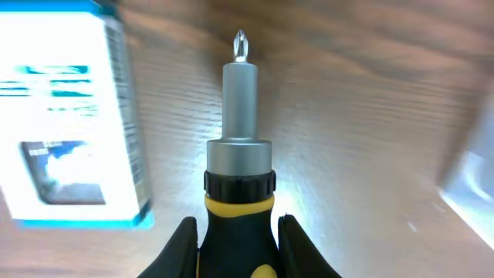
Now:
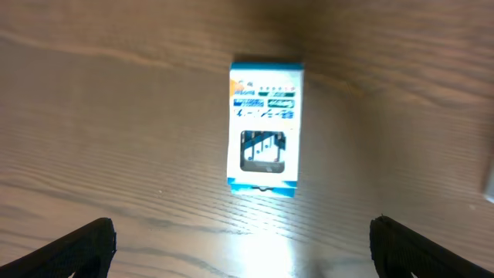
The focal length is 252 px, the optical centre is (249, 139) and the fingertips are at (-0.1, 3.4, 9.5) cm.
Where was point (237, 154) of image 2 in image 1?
[26, 178]
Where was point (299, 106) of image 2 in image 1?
[110, 90]
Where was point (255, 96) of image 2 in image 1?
[23, 74]
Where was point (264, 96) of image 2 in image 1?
[40, 75]
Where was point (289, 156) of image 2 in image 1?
[116, 178]
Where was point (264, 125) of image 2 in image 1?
[57, 129]
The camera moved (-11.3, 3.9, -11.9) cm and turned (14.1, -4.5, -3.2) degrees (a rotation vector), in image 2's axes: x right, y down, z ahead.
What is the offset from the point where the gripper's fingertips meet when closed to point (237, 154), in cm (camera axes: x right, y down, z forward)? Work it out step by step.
Match in image 1: (26, 178)
Lens distortion: small
Corrected for the turn = (26, 178) rotated by (-14.1, 4.5, 3.2) degrees = (43, 228)
Disparity in x = 43 - 237 = -194 px
Pixels from centre = 43 - 249 = -206 px
Depth = (focal length * move right - pixels from centre * move ahead) / disparity = (252 * (-11.3) - (-206) * (-11.9)) / (-194) = (-2847.6 - 2451.4) / (-194) = -5299 / (-194) = 27.3 cm
Right of the camera = (x - centre x) * depth / focal length = (237 - 249) * 27.3 / 252 = -1.3 cm
Down from the camera = (y - centre y) * depth / focal length = (154 - 139) * 27.3 / 252 = 1.6 cm
Offset = (right, down, depth) - fingertips = (-1.3, 1.6, 27.3) - (-0.1, 3.4, 9.5) = (-1.2, -1.8, 17.8) cm
Would closing now pinch that exact spot? no
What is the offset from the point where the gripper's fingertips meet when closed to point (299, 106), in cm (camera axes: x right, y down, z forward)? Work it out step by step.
Match in image 1: (110, 90)
Lens distortion: small
Corrected for the turn = (110, 90) rotated by (-14.1, 4.5, 3.2) degrees = (138, 147)
Disparity in x = 138 - 299 = -161 px
Pixels from centre = 138 - 249 = -111 px
Depth = (focal length * move right - pixels from centre * move ahead) / disparity = (252 * (-11.3) - (-111) * (-11.9)) / (-161) = (-2847.6 - 1320.9) / (-161) = -4168.5 / (-161) = 25.9 cm
Right of the camera = (x - centre x) * depth / focal length = (299 - 249) * 25.9 / 252 = 5.1 cm
Down from the camera = (y - centre y) * depth / focal length = (106 - 139) * 25.9 / 252 = -3.4 cm
Offset = (right, down, depth) - fingertips = (5.1, -3.4, 25.9) - (-0.1, 3.4, 9.5) = (5.2, -6.8, 16.4) cm
Would closing now pinch that exact spot? no
